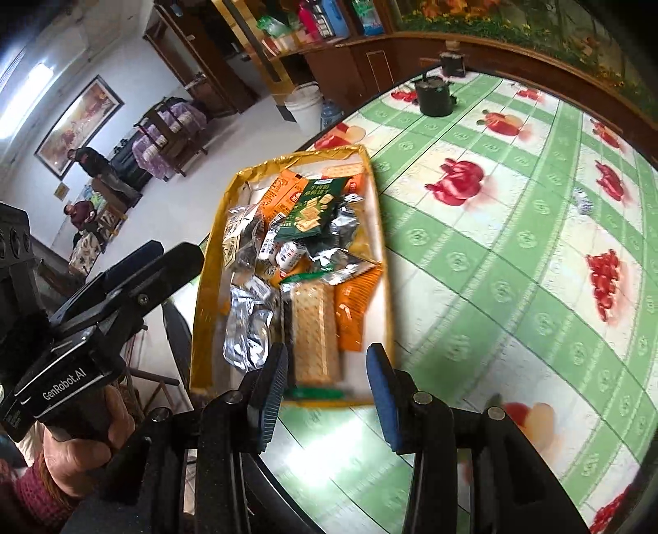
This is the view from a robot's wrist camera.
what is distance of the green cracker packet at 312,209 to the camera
9.1 in
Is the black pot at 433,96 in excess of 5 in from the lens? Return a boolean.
True
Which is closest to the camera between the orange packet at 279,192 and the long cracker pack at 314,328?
The long cracker pack
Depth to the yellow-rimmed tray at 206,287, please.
10.2 in
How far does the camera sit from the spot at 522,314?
6.7 in
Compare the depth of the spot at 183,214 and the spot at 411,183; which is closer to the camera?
The spot at 411,183
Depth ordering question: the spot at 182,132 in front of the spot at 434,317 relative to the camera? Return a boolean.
False
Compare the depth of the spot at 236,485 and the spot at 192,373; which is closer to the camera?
The spot at 236,485
